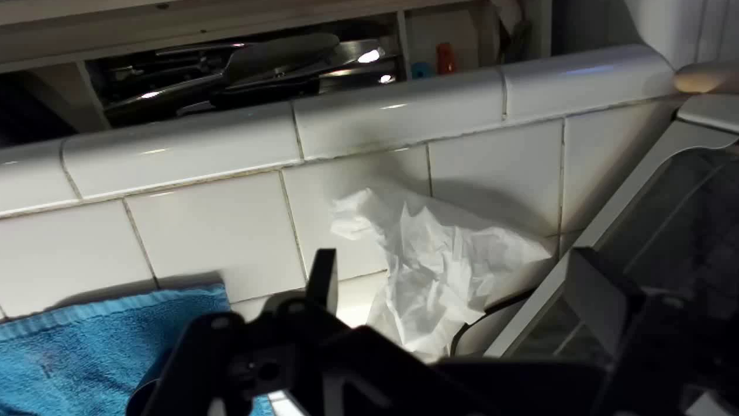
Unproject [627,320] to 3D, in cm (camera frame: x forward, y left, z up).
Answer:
(12.3, -7.5, -3.3)

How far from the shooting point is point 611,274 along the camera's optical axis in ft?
0.439

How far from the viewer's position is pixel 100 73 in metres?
0.451

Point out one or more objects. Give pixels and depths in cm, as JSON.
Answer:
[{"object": "blue towel", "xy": [72, 345], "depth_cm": 33.3}, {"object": "crumpled white sheet", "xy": [431, 277], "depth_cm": 34.7}]

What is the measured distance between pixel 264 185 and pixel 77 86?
302 millimetres

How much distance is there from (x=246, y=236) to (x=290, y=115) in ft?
0.324

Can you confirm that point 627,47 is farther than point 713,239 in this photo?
Yes

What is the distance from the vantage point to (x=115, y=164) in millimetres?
298

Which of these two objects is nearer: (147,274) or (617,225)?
(147,274)

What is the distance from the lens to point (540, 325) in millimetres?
375

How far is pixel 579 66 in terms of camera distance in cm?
33.8

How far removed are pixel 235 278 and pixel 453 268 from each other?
17.6cm

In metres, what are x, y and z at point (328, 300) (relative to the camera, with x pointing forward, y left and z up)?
(0.127, 0.012, -0.027)

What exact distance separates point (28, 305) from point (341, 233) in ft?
0.791

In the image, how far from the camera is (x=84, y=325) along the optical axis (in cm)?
33.1

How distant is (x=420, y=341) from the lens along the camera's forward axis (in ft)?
1.203

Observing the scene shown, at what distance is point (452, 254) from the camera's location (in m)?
0.341

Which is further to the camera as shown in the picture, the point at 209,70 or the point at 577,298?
the point at 209,70
